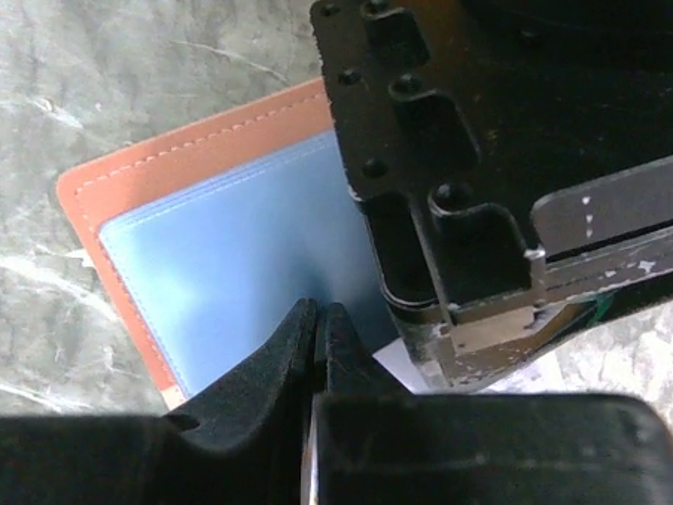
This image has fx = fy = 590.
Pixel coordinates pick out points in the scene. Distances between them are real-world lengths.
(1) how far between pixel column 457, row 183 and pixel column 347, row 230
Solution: 84 mm
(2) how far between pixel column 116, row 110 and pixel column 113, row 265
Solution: 36 mm
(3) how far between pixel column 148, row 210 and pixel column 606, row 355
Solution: 150 mm
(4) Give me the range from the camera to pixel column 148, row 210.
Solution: 136 mm
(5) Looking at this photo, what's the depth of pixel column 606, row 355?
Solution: 191 mm
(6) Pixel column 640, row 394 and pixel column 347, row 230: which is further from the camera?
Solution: pixel column 640, row 394
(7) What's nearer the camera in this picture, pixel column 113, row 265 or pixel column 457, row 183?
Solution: pixel column 457, row 183
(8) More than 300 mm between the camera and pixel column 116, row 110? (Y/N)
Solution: N
